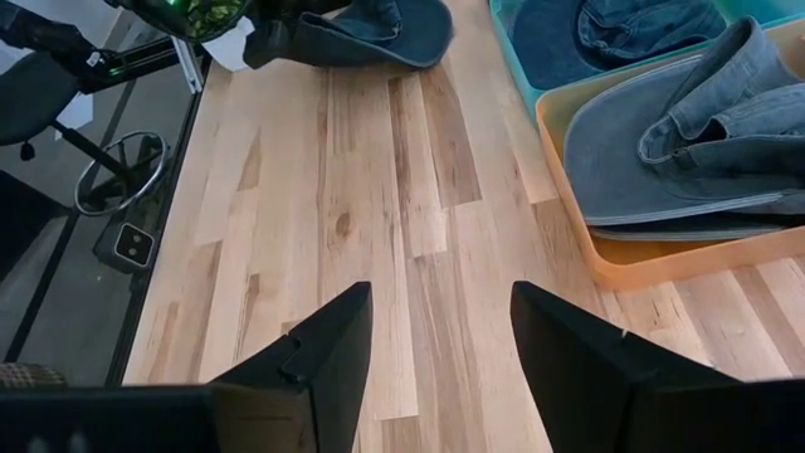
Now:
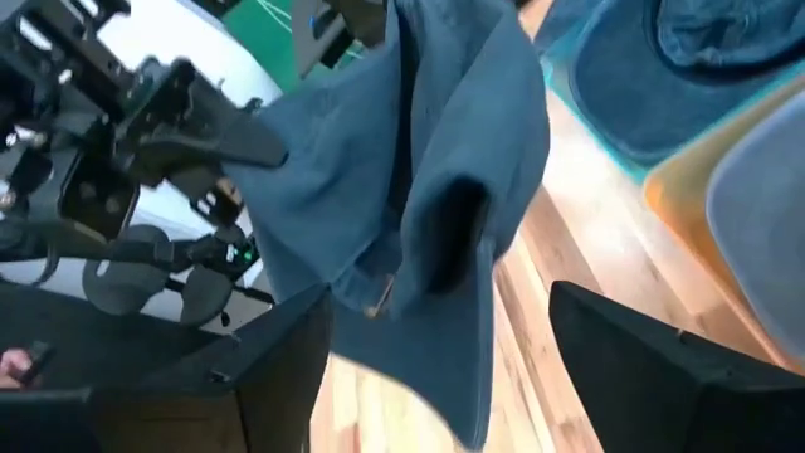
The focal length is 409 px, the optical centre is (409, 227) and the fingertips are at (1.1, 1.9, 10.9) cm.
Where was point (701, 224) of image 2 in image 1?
[559, 143]
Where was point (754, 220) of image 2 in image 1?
[590, 149]
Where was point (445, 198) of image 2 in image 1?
out of view
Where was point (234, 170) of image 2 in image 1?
out of view
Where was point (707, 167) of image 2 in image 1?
[576, 106]
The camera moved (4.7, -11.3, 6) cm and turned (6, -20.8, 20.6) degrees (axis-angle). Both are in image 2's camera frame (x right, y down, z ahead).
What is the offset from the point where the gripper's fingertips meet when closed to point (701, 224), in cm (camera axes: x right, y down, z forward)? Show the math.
Match in image 1: (559, 143)
Lens distortion: small
Without the rotation = (559, 143) rotated by (-6, 20.8, -20.6) degrees = (709, 87)
Disparity in y = 87 - 224 = -137 px
Pixels from centre = 87 - 227 = -140 px
Depth = (focal length * move down - pixels from centre * move ahead) / disparity = (409 * (-11.3) - (-140) * 6) / (-137) = (-4621.7 - (-840)) / (-137) = -3781.7 / (-137) = 27.6 cm
Right of the camera: about 19.9 cm
Down from the camera: about -0.2 cm
Offset = (right, down, depth) - fingertips = (19.9, -0.2, 27.6) - (1.1, 1.9, 10.9) = (18.8, -2.1, 16.7) cm
Would the fingertips close on that exact spot? no
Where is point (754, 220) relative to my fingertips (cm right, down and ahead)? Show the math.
Match in image 1: (590, 149)
Lens distortion: small
Without the rotation = (590, 149) rotated by (-6, 20.8, -20.6) degrees = (754, 76)
Disparity in y = 76 - 220 = -144 px
Pixels from centre = 76 - 227 = -151 px
Depth = (focal length * move down - pixels from centre * move ahead) / disparity = (409 * (-11.3) - (-151) * 6) / (-144) = (-4621.7 - (-906)) / (-144) = -3715.7 / (-144) = 25.8 cm
Right of the camera: about 22.0 cm
Down from the camera: about -0.4 cm
Offset = (right, down, depth) - fingertips = (22.0, -0.4, 25.8) - (1.1, 1.9, 10.9) = (20.9, -2.3, 14.9) cm
Would the fingertips close on that exact spot? no
